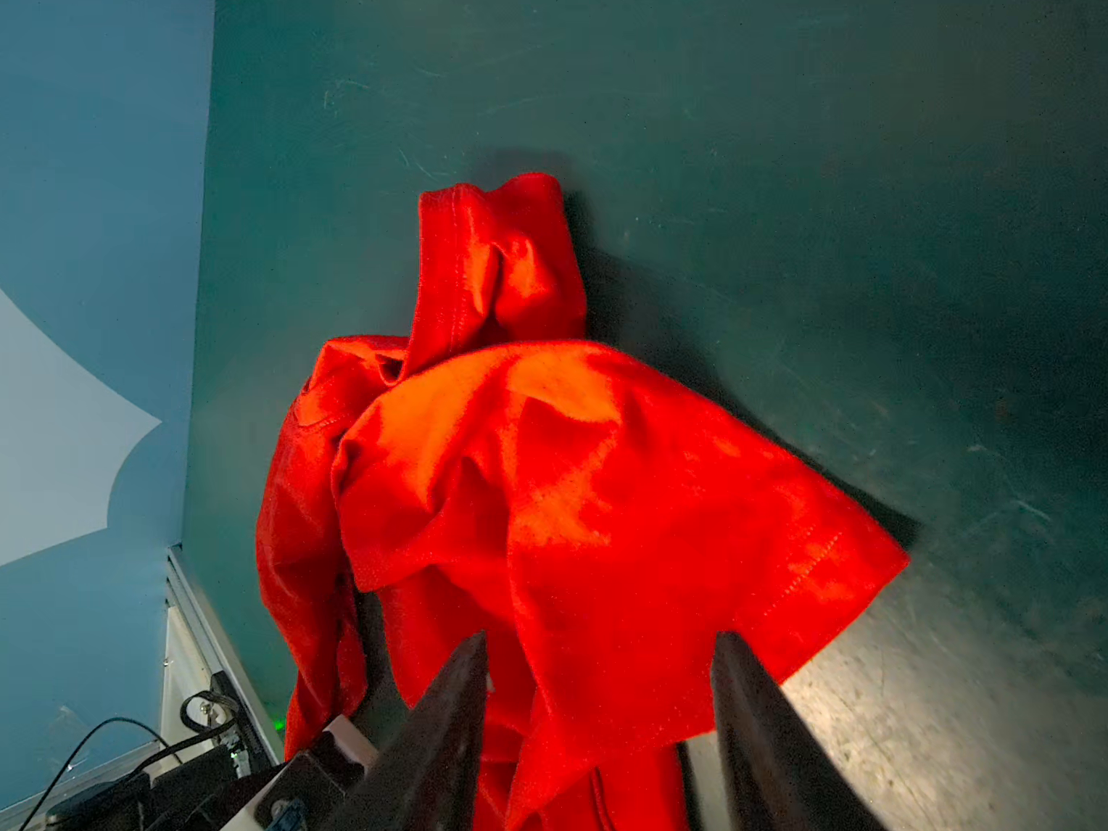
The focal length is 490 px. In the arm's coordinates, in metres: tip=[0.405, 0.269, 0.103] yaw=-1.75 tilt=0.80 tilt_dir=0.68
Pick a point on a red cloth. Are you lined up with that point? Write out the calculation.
Red cloth: pixel (523, 486)
Spot straight below the gripper: (738, 560)
Offset right in the picture: about -0.072 m
Offset up in the picture: about 0.018 m
Picture right, in the arm's axes = (cos(yaw), sin(yaw)) = (cos(-1.75), sin(-1.75)) = (-0.178, -0.984)
Picture up, in the arm's axes = (-sin(yaw), cos(yaw)) = (0.984, -0.178)
Move = offset right * picture right + offset up * picture up = -0.072 * (-0.178, -0.984) + 0.018 * (0.984, -0.178) = (0.031, 0.068) m
Target = tip + move = (0.405, 0.269) + (0.031, 0.068) = (0.436, 0.337) m
Length of the move = sqrt(0.031^2 + 0.068^2) = 0.075 m
Lined up (within 0.02 m)? 0.075 >= 0.02, so no
